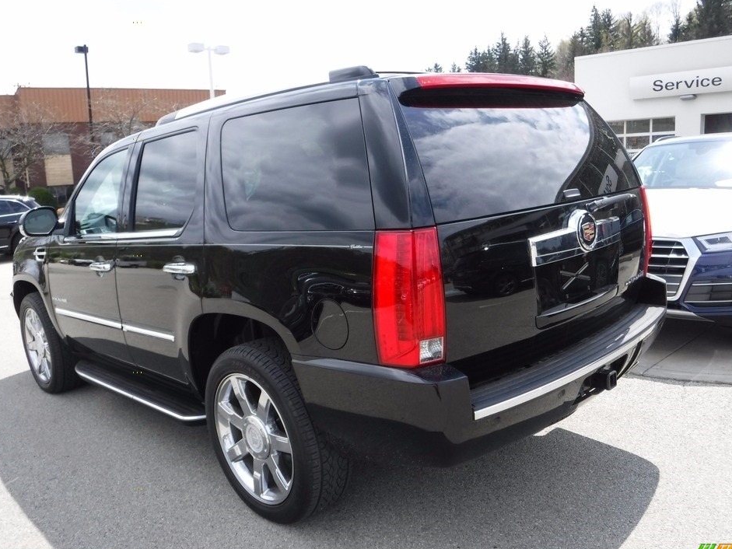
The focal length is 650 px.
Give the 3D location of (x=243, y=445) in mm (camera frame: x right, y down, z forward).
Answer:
(-595, 830, 3170)

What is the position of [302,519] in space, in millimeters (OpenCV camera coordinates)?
(-286, 1116, 2971)

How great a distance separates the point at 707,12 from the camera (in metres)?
66.2

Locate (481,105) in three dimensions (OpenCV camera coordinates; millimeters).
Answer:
(494, -725, 2808)

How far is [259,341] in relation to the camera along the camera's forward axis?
3.02m

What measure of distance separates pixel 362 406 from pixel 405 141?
102 centimetres

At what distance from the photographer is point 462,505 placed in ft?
10.2

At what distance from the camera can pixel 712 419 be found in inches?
152

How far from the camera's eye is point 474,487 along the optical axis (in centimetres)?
328

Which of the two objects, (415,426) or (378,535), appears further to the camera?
(378,535)

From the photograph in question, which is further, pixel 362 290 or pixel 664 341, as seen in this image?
pixel 664 341

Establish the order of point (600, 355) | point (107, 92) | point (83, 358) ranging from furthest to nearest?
point (107, 92) > point (83, 358) > point (600, 355)

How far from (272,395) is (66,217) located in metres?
2.66

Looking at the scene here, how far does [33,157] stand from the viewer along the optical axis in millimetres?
35496

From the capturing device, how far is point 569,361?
2.79 m

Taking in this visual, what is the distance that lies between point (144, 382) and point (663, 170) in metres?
5.28

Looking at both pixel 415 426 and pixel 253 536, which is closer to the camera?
pixel 415 426

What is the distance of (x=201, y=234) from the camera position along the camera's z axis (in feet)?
10.5

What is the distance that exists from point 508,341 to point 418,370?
469 mm

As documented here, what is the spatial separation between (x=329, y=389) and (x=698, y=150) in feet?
18.1

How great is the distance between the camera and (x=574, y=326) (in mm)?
2978

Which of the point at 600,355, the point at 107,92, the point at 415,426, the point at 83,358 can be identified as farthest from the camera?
the point at 107,92

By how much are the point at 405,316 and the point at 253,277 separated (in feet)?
2.70
